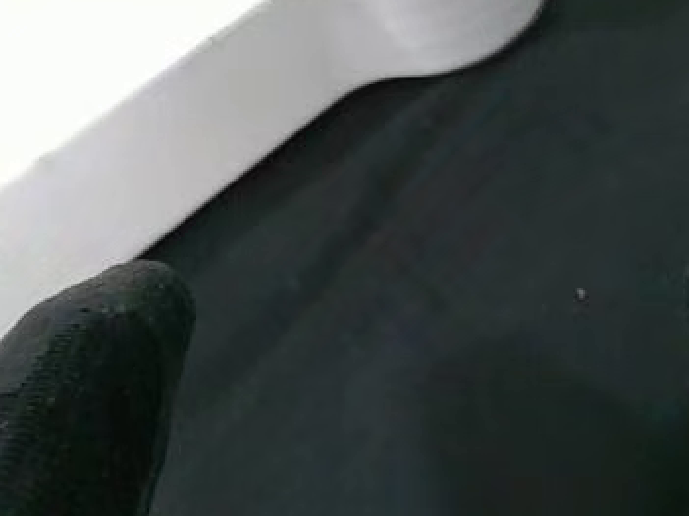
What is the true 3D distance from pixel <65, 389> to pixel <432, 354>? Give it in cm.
10.0 cm
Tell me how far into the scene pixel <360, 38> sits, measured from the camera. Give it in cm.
18.6 cm
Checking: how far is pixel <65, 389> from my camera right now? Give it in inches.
2.8 in
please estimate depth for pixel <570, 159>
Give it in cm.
17.9 cm
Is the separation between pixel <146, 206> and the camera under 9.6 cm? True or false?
False
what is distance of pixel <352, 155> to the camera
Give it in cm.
19.5 cm
